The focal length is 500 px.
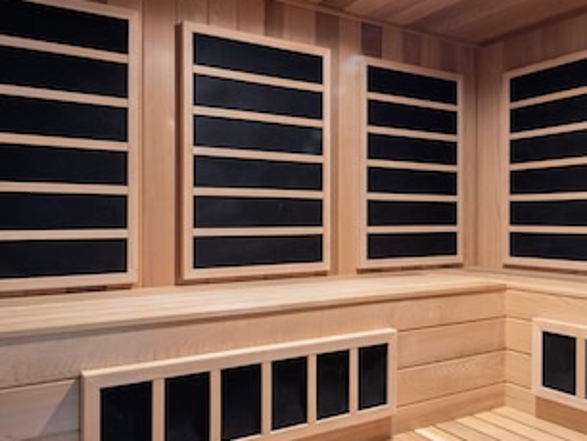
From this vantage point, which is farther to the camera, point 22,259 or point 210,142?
point 210,142

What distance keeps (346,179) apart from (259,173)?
1.34ft

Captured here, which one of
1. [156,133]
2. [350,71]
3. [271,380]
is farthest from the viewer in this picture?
[350,71]

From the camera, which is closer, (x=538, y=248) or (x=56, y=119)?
(x=56, y=119)

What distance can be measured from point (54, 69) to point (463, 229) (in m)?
1.88

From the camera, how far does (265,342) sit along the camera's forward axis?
4.58 ft

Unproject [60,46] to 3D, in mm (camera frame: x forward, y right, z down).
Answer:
(1534, -718, -529)

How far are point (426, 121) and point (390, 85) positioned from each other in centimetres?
26

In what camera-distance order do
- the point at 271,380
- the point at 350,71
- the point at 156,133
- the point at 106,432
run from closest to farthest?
1. the point at 106,432
2. the point at 271,380
3. the point at 156,133
4. the point at 350,71

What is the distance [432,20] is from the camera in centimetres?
221

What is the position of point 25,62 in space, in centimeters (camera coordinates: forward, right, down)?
(148, -80, -47)

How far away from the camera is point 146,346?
1.23 meters

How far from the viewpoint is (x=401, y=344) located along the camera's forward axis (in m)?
1.65

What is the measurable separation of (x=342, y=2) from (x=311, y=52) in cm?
23

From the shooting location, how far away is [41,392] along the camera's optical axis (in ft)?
3.60

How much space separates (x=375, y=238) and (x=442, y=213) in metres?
0.43

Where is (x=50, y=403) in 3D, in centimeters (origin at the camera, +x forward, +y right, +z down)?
(111, -55, 41)

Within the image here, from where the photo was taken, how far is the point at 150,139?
1692 mm

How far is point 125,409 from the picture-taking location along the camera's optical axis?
118cm

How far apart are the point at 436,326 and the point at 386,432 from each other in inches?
15.3

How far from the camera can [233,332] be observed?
1.35 metres

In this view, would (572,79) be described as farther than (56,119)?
Yes

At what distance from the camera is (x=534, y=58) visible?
230cm
